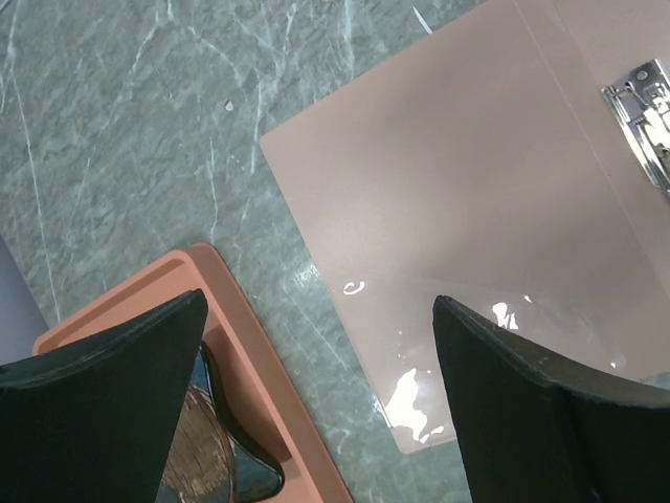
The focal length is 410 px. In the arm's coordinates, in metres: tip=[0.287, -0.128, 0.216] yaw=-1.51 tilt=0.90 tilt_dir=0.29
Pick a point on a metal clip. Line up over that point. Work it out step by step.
Metal clip: pixel (639, 99)
Where the gripper would land: (396, 273)
Error right in the picture ≈ 0.173 m
Error up in the picture ≈ 0.129 m
Picture right, in the arm's axes = (cos(yaw), sin(yaw)) = (cos(-1.51), sin(-1.51)) = (0.061, -0.998)
Picture up, in the arm's axes = (-sin(yaw), cos(yaw)) = (0.998, 0.061)
Move = error right × picture right + error up × picture up = 0.173 × (0.061, -0.998) + 0.129 × (0.998, 0.061) = (0.139, -0.165) m
New position = tip + move = (0.287, -0.128) + (0.139, -0.165) = (0.426, -0.293) m
Distance to move = √(0.139² + (-0.165)²) = 0.216 m
Lined up before the move (within 0.02 m)? 0.216 ≥ 0.02, so no
